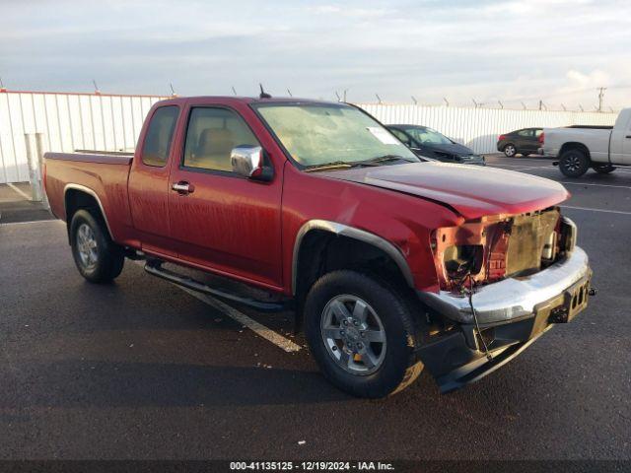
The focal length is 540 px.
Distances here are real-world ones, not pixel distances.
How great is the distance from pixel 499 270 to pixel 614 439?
1.09m

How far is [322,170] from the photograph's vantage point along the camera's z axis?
12.2 ft

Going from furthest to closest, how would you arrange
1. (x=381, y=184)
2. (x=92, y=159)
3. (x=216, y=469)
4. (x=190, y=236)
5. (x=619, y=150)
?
(x=619, y=150) → (x=92, y=159) → (x=190, y=236) → (x=381, y=184) → (x=216, y=469)

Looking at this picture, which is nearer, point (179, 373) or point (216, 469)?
point (216, 469)

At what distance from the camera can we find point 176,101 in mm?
4734

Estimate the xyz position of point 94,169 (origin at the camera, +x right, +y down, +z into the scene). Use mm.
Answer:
(-2199, -661, 5406)

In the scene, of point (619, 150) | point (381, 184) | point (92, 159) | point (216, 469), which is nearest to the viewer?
point (216, 469)

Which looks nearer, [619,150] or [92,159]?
[92,159]

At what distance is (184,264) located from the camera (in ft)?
15.2

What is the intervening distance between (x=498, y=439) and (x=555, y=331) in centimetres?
181

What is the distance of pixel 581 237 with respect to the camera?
26.1 feet

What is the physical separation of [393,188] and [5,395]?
282cm

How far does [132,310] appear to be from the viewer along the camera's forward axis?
5098 mm

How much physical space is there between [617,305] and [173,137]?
4317 millimetres

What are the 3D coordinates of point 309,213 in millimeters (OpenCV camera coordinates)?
(-41, -147, 3465)

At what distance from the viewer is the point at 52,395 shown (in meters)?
3.53

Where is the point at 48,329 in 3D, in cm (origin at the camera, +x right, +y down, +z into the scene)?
(-228, 80, 466)

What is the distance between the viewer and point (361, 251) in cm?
358

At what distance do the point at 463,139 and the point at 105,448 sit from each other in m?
27.1

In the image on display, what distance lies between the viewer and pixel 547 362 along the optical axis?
3957mm

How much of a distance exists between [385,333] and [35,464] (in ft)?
6.54

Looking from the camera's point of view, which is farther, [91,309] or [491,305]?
[91,309]

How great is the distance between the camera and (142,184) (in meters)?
4.79
